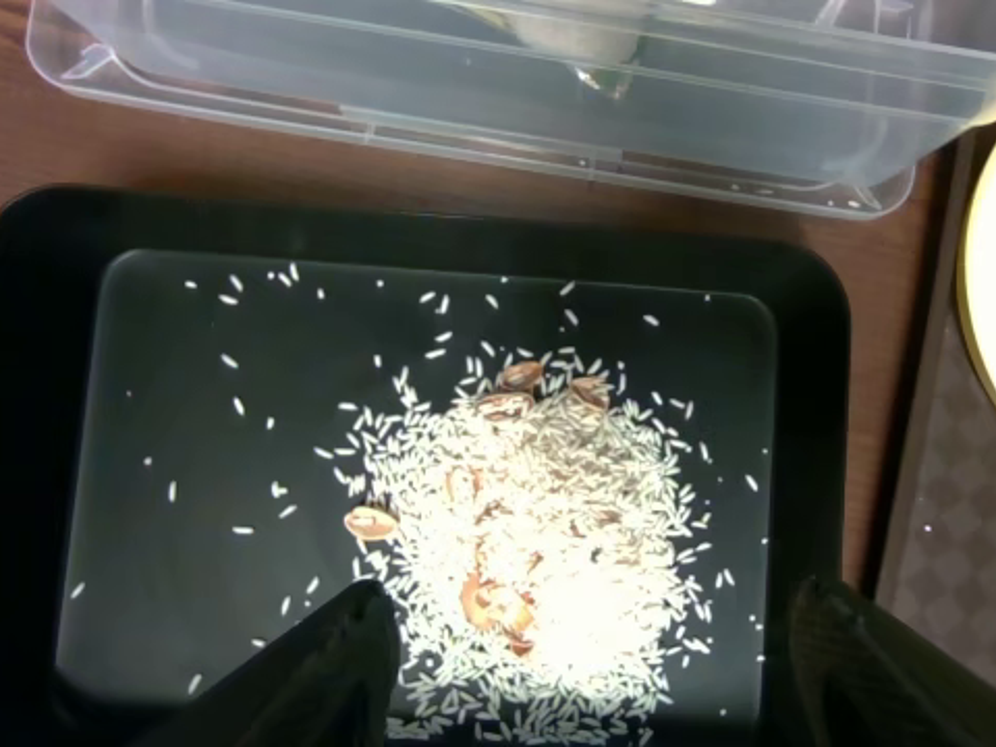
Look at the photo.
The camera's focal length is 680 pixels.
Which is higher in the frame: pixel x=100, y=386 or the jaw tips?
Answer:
pixel x=100, y=386
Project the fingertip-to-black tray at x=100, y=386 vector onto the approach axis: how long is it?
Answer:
13.9 centimetres
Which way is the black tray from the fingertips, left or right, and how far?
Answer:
left by 17.2 centimetres
